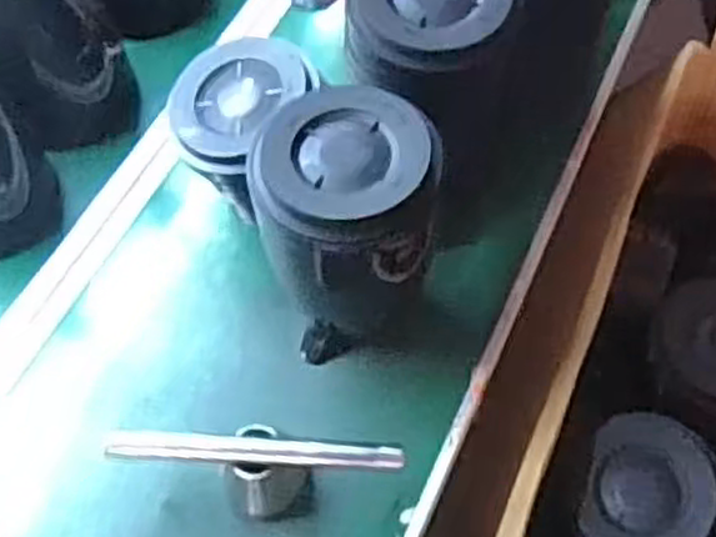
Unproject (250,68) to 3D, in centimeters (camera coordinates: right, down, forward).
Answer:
(-8.3, -15.4, 67.2)

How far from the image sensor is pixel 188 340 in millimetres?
733

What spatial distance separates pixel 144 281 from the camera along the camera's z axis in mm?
757

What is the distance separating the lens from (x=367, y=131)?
0.578 metres

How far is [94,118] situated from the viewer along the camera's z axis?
80.4 cm

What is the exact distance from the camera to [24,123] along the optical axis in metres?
0.758

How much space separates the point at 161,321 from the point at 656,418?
0.402 meters

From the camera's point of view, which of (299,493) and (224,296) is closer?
(299,493)

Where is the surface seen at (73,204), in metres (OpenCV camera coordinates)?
(-0.259, -0.060, 0.806)

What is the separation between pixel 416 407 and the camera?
686mm

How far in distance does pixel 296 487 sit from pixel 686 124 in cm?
58.8

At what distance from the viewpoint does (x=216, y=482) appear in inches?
26.08

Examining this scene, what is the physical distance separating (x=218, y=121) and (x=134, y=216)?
0.161 meters

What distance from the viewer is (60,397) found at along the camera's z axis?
2.333 ft

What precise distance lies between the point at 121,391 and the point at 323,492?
0.183 m

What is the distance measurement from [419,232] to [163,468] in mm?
258

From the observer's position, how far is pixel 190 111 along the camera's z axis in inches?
26.56

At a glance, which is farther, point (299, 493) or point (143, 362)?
point (143, 362)

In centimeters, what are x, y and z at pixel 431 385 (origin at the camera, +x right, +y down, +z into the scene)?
(5.5, 8.7, 69.4)

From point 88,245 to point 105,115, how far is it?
0.129 m
